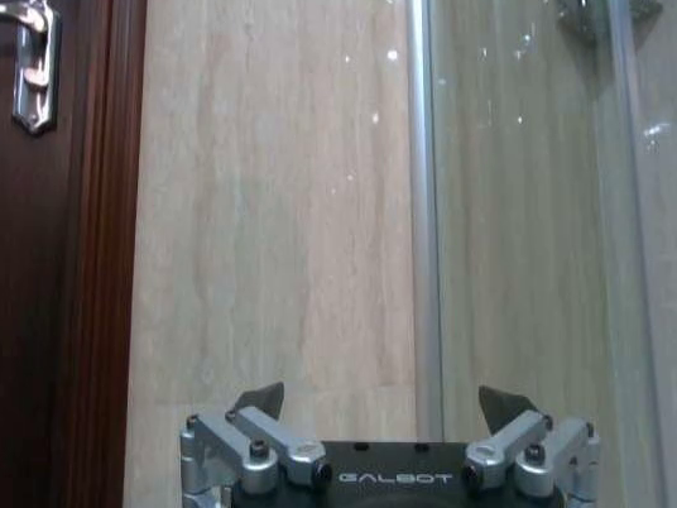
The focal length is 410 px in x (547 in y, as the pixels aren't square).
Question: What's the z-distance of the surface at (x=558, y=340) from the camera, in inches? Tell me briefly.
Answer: The surface at (x=558, y=340) sits 42.3 inches from the camera.

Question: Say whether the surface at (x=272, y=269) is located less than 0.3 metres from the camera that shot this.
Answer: No

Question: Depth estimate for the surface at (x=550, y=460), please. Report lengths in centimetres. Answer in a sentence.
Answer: The surface at (x=550, y=460) has a depth from the camera of 12.3 centimetres.

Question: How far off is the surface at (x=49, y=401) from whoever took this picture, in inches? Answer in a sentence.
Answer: The estimated depth of the surface at (x=49, y=401) from the camera is 21.9 inches.

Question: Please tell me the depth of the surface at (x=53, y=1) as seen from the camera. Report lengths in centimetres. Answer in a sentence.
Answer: The camera is separated from the surface at (x=53, y=1) by 61.3 centimetres.

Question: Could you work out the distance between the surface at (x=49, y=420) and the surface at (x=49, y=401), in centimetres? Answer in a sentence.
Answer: The surface at (x=49, y=401) lies at a distance from the surface at (x=49, y=420) of about 1.8 centimetres.

